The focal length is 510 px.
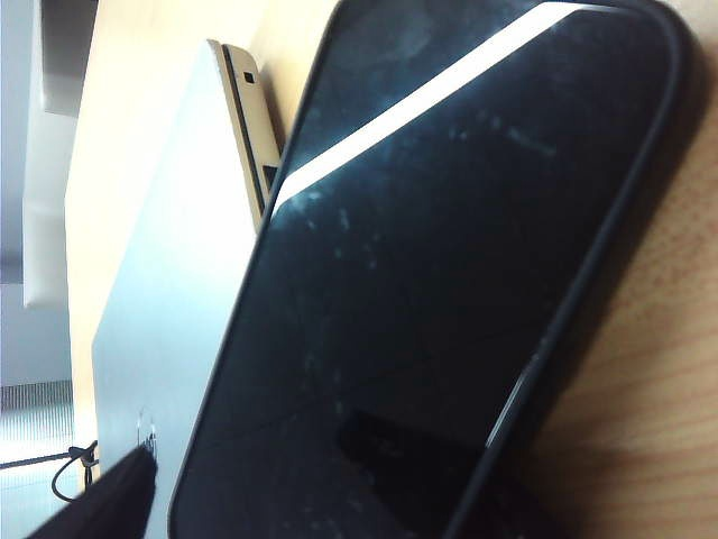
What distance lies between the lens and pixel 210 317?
0.177 meters

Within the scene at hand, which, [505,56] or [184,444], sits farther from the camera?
[184,444]

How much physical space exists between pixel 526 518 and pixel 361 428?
3.2cm

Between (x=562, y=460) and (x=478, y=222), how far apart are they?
4.5 centimetres

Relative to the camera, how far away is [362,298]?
10.1 cm

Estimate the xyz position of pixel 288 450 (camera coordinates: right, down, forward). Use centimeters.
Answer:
(-1.7, 4.1, 11.4)

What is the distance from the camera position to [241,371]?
13.0 cm

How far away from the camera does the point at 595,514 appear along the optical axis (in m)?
0.085

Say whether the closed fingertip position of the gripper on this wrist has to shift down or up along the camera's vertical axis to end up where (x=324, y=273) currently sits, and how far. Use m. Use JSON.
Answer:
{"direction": "up", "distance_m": 0.036}

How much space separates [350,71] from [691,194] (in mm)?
70

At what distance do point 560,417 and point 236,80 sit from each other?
0.488ft

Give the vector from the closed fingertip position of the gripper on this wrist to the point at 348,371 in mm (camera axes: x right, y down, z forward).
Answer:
(5, -16, 6)

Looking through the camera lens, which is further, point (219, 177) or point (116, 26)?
point (116, 26)

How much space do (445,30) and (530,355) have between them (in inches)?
2.27

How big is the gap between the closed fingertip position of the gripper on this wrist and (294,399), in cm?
2.1

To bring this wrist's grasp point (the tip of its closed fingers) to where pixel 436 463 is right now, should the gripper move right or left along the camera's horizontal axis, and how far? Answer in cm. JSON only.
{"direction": "right", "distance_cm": 2.1}

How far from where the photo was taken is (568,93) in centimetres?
7.4

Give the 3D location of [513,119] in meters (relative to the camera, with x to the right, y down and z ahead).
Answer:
(0.023, -0.023, 0.080)

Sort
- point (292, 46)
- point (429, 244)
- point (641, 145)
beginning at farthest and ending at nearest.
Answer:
point (292, 46) → point (429, 244) → point (641, 145)

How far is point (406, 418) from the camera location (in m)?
0.090

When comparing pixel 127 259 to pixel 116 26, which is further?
pixel 116 26

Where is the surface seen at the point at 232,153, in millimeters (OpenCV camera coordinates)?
(-42, -36, 163)

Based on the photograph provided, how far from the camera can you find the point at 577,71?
0.074m

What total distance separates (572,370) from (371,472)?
1.60 inches

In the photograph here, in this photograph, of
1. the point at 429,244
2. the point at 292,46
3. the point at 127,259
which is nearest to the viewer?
the point at 429,244

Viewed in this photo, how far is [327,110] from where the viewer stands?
4.49 inches

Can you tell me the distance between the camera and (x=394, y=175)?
9.7 cm
